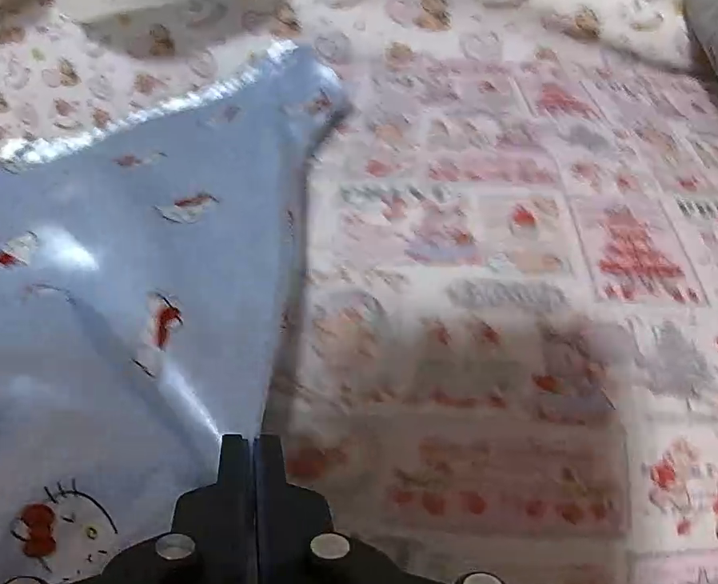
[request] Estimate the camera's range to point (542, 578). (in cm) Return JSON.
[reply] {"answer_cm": 10.2}
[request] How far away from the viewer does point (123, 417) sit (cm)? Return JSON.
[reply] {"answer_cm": 13.2}
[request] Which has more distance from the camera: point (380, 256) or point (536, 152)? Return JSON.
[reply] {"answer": "point (536, 152)"}
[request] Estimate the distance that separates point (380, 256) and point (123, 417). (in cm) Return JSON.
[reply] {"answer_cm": 11.6}
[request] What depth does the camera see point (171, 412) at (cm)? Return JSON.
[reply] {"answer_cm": 13.5}
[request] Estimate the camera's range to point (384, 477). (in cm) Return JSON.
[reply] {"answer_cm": 12.9}
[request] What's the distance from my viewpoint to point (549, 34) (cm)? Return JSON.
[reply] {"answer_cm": 35.4}
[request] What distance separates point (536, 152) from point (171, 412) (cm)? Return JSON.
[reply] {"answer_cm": 22.1}
